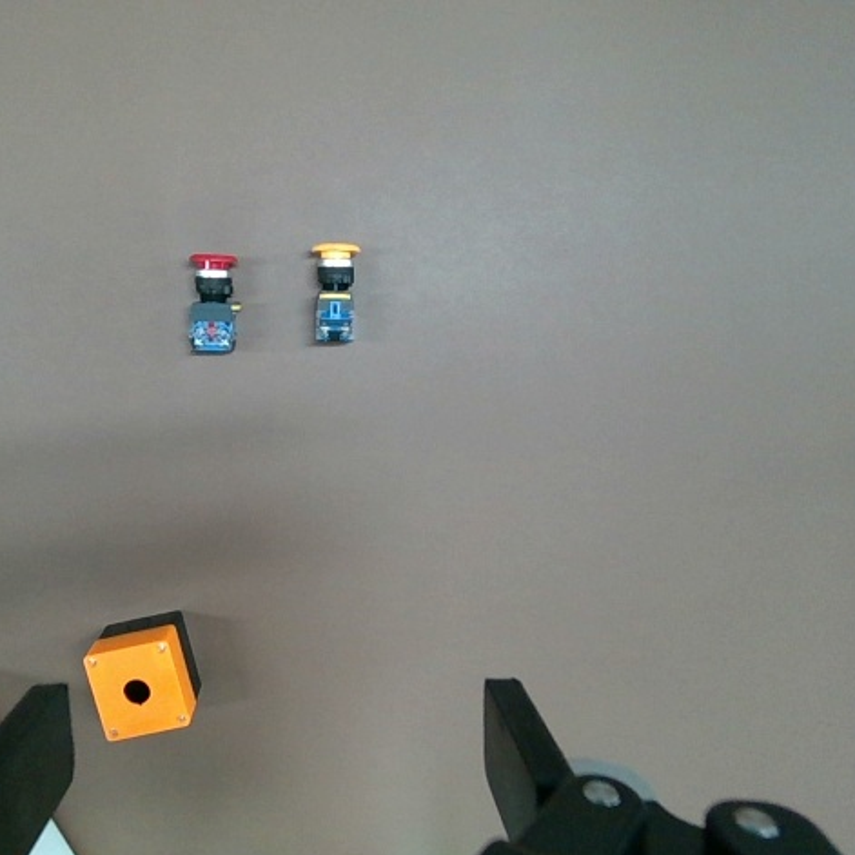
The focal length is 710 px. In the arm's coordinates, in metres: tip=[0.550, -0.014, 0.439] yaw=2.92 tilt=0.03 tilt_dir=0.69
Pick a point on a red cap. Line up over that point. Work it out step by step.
Red cap: pixel (207, 262)
Spot straight below the gripper: (316, 435)
Error right in the image ≈ -0.082 m
Error up in the image ≈ 0.142 m
Image right, in the arm's axes = (cos(yaw), sin(yaw)) = (cos(2.92), sin(2.92)) = (-0.976, 0.220)
Image up, in the arm's axes = (-sin(yaw), cos(yaw)) = (-0.220, -0.976)
Move = error right · image right + error up · image up = -0.082 · (-0.976, 0.220) + 0.142 · (-0.220, -0.976) = (0.049, -0.157) m
New position = tip + move = (0.550, -0.014) + (0.049, -0.157) = (0.599, -0.171) m
Distance to move = √(0.049² + (-0.157)²) = 0.164 m
Already lined up (within 0.02 m)? 0.164 ≥ 0.02, so no
